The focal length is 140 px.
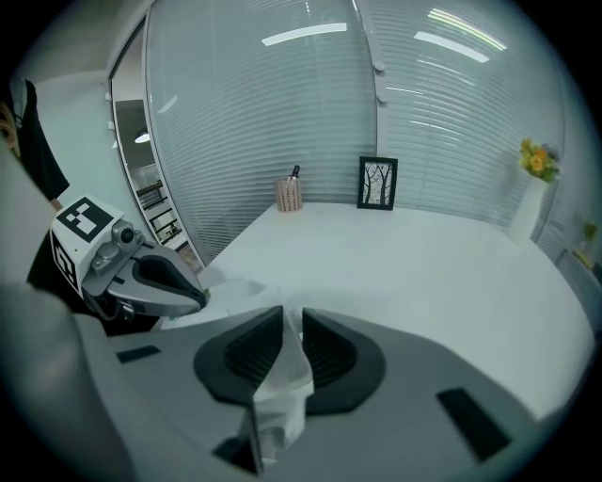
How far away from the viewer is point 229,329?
2.61 inches

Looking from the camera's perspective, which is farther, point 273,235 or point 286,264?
point 273,235

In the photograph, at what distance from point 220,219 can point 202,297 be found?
63.2 centimetres

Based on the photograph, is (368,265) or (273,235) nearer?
(368,265)

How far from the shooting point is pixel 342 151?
37.1 centimetres

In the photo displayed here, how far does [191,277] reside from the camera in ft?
0.472

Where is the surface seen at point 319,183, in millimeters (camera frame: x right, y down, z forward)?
(72, -187, 448)

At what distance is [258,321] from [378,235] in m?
0.293

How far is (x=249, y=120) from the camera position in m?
0.380

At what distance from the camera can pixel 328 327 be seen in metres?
0.075

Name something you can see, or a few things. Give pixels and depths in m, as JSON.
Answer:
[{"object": "pack", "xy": [231, 286], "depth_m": 0.154}, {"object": "pink pen holder", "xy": [288, 195], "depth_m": 0.404}]

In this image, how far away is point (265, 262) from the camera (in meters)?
0.252

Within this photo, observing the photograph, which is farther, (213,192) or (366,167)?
(213,192)

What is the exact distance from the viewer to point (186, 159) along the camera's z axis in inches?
20.74

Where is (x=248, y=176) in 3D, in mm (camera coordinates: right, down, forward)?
(-186, -241, 502)

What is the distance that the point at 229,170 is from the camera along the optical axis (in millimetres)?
507

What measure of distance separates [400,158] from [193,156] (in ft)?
2.660

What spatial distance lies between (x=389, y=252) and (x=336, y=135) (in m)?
0.353
